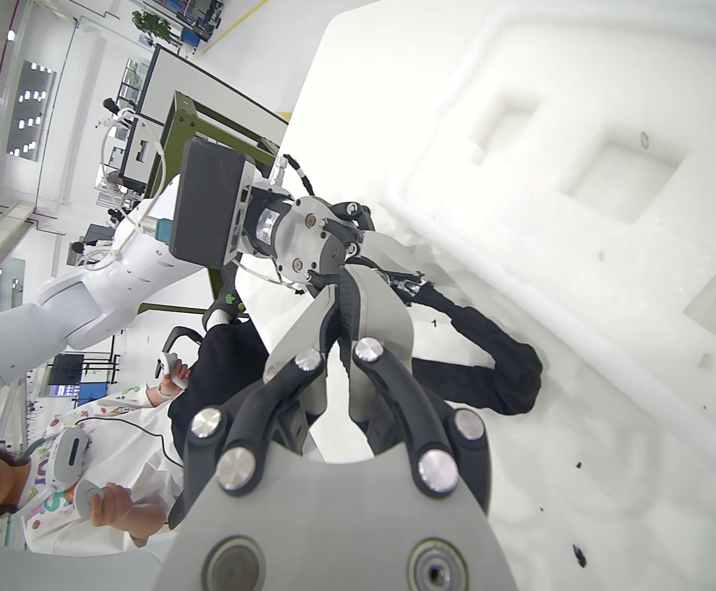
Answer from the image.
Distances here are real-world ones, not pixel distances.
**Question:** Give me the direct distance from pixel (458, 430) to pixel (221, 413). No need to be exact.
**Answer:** 64 millimeters

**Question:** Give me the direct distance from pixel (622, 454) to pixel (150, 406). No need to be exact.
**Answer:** 1107 millimeters

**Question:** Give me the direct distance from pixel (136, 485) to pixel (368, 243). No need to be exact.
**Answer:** 897 millimeters

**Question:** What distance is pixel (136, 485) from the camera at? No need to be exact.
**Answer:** 638 millimeters

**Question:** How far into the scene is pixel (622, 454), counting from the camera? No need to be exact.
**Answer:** 155 millimeters

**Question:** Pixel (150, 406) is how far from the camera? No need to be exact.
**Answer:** 838 millimeters

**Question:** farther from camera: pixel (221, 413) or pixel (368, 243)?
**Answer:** Pixel (368, 243)

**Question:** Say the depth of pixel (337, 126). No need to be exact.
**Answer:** 414 millimeters

